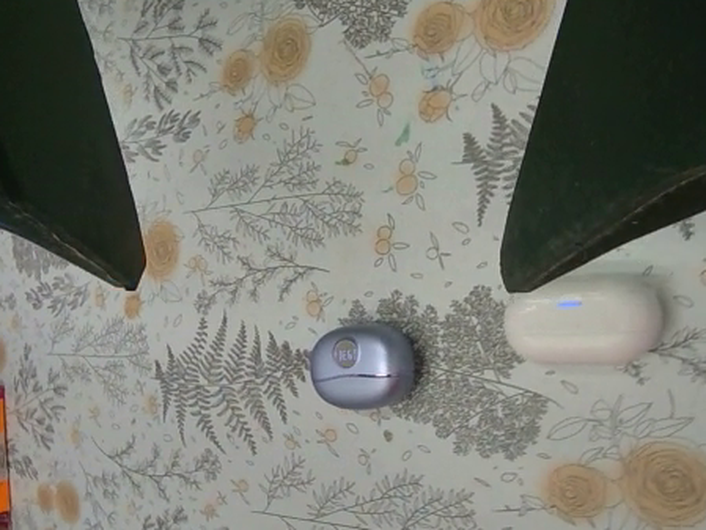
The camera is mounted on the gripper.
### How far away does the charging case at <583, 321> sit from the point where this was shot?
around 269mm

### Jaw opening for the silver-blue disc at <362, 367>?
around 44mm

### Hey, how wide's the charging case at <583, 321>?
around 38mm

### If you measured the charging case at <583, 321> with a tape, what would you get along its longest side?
around 66mm

